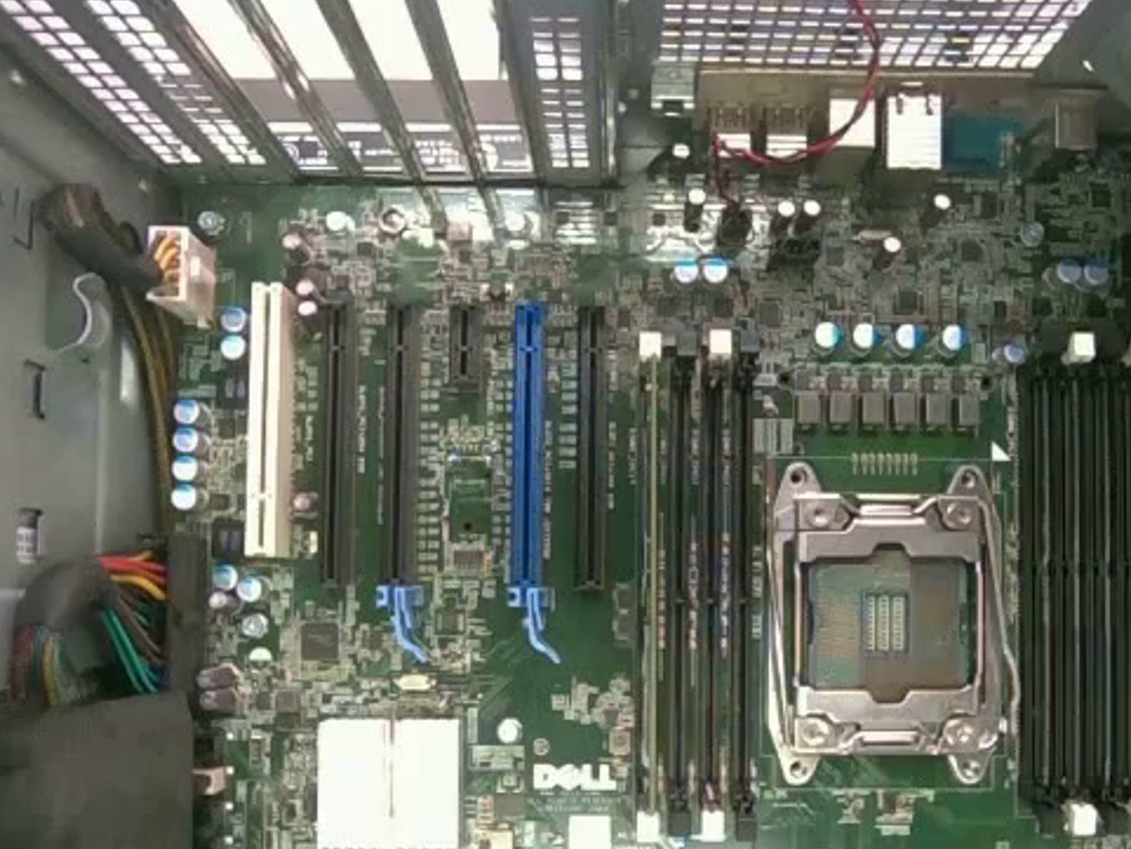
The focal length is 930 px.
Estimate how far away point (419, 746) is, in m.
0.291
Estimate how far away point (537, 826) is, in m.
0.298
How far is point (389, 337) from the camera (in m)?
0.297
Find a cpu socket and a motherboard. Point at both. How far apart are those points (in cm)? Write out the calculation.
Cpu socket: at (892, 662), depth: about 29.9 cm
Motherboard: at (666, 525), depth: about 30.1 cm
Difference across the image: about 8.5 cm
Depth difference = 30.1 - 29.9 = 0.2 cm
Distance = sqrt(difference across the image^2 + depth difference^2) = sqrt(8.5^2 + 0.2^2) = 8.5 cm
